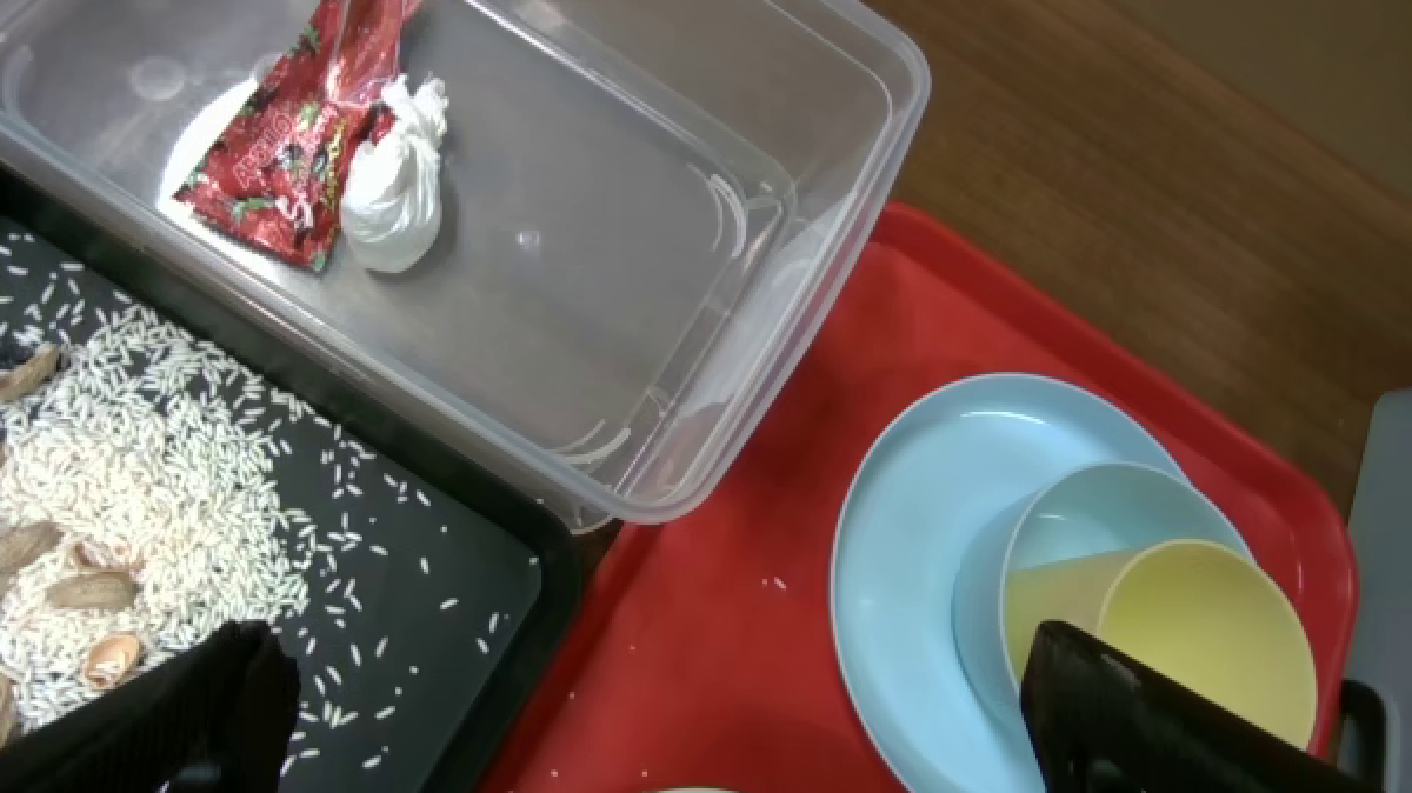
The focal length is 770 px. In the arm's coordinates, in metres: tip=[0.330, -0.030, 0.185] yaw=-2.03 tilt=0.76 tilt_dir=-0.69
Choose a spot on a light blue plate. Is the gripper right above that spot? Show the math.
Light blue plate: pixel (1006, 429)
Going straight down, the gripper lands at: (544, 629)
Offset right in the image ≈ 0.197 m
Offset up in the image ≈ 0.084 m
Image right, in the arm's axes = (cos(yaw), sin(yaw)) = (cos(-2.03), sin(-2.03)) = (-0.443, -0.896)
Image up, in the arm's axes = (-sin(yaw), cos(yaw)) = (0.896, -0.443)
Move = offset right · image right + offset up · image up = 0.197 · (-0.443, -0.896) + 0.084 · (0.896, -0.443) = (-0.012, -0.214) m
New position = tip + move = (0.330, -0.030) + (-0.012, -0.214) = (0.318, -0.244) m
Length of the move = √((-0.012)² + (-0.214)²) = 0.214 m
Lined up (within 0.02 m)? 0.214 ≥ 0.02, so no
